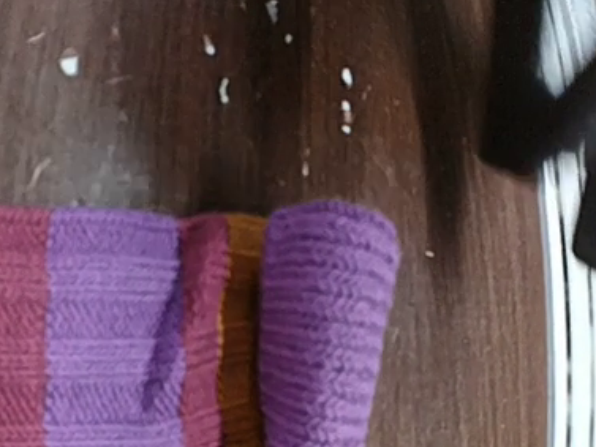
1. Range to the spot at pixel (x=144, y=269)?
roughly 7.7 cm
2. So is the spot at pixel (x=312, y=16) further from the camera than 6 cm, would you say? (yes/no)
yes
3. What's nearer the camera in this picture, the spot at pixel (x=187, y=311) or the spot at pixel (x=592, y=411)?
the spot at pixel (x=187, y=311)
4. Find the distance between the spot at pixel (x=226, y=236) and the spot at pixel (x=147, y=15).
roughly 4.4 cm
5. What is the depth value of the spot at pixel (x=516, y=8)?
roughly 8.7 cm
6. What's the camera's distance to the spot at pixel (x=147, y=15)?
roughly 9.1 cm
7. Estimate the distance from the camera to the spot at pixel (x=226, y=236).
roughly 8.7 cm
